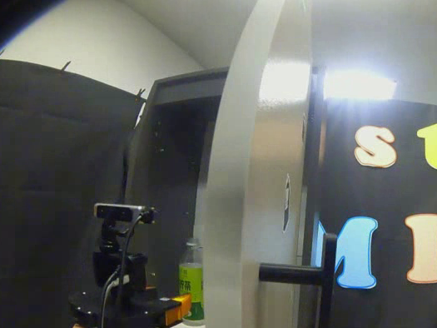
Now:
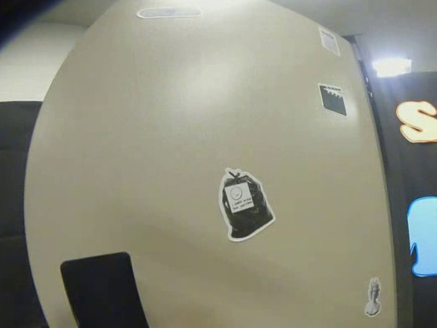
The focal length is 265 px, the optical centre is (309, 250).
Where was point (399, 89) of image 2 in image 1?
[365, 113]
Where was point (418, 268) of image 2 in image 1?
[342, 279]
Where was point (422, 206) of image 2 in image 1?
[356, 224]
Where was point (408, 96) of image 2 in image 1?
[371, 120]
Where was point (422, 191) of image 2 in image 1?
[359, 210]
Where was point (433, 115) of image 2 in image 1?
[389, 142]
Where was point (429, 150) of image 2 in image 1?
[375, 174]
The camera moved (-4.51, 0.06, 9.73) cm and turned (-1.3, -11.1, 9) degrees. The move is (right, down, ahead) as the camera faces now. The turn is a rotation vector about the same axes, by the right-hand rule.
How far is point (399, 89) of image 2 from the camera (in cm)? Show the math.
Same point in image 1: (365, 113)
Lens distortion: too large to triangulate
Depth ≈ 97.6 cm
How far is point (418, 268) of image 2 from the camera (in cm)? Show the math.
Same point in image 1: (342, 279)
Lens distortion: too large to triangulate
Depth ≈ 81.9 cm
